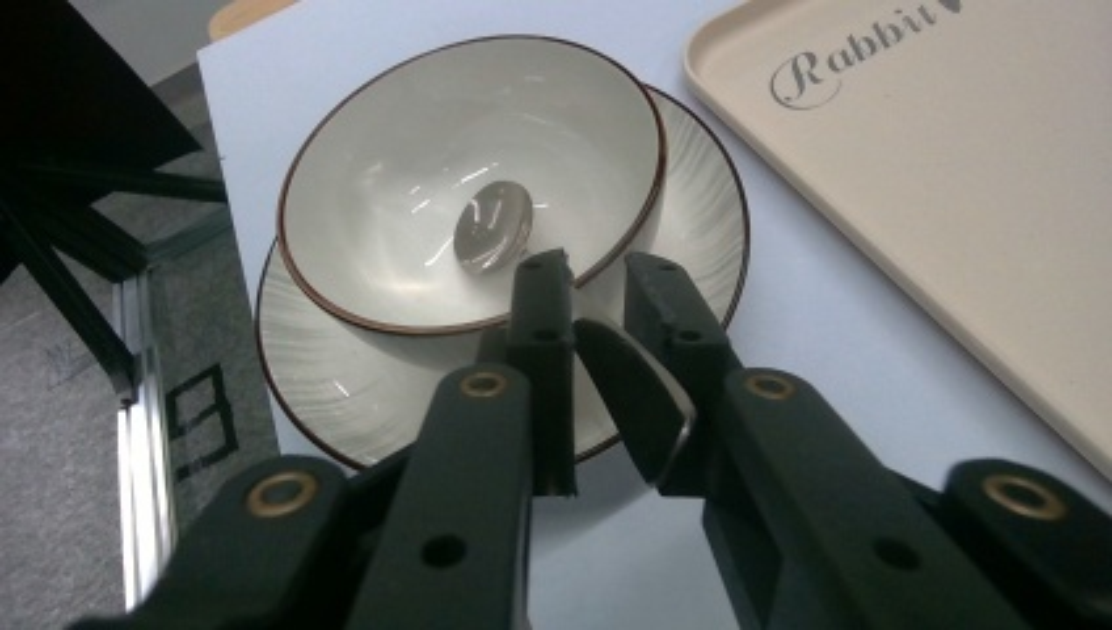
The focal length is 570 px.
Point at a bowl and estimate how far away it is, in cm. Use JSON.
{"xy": [520, 108], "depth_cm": 20.2}
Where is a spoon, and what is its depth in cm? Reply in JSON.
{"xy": [496, 216], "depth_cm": 20.9}
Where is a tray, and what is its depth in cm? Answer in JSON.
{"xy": [924, 108], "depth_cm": 23.2}
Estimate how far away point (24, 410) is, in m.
1.175
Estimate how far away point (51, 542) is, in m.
1.010
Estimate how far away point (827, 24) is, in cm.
26.8
